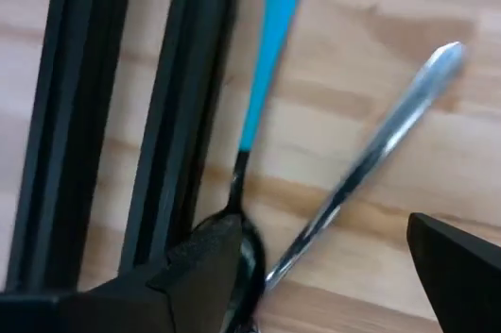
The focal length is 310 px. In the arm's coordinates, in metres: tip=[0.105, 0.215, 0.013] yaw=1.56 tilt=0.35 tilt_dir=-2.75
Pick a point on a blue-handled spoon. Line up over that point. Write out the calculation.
Blue-handled spoon: at (248, 291)
Going straight down, the gripper lands at: (329, 213)
Offset right in the picture: about -0.034 m
Offset up in the picture: about -0.031 m
Picture right, in the arm's axes = (cos(yaw), sin(yaw)) = (cos(1.56), sin(1.56)) = (0.011, 1.000)
Picture up, in the arm's axes = (-sin(yaw), cos(yaw)) = (-1.000, 0.011)
Move = offset right * picture right + offset up * picture up = -0.034 * (0.011, 1.000) + (-0.031) * (-1.000, 0.011) = (0.031, -0.034) m
New position = tip + move = (0.105, 0.215) + (0.031, -0.034) = (0.136, 0.181) m
Length of the move = sqrt(0.031^2 + (-0.034)^2) = 0.046 m
Lined up already (within 0.02 m)? 0.046 >= 0.02, so no
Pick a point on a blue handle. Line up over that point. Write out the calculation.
Blue handle: at (270, 33)
Going straight down, the gripper lands at: (329, 213)
Offset right in the picture: about -0.026 m
Offset up in the picture: about 0.081 m
Picture right, in the arm's axes = (cos(yaw), sin(yaw)) = (cos(1.56), sin(1.56)) = (0.011, 1.000)
Picture up, in the arm's axes = (-sin(yaw), cos(yaw)) = (-1.000, 0.011)
Move = offset right * picture right + offset up * picture up = -0.026 * (0.011, 1.000) + 0.081 * (-1.000, 0.011) = (-0.081, -0.025) m
New position = tip + move = (0.105, 0.215) + (-0.081, -0.025) = (0.024, 0.190) m
Length of the move = sqrt((-0.081)^2 + (-0.025)^2) = 0.085 m
Lined up already (within 0.02 m)? 0.085 >= 0.02, so no
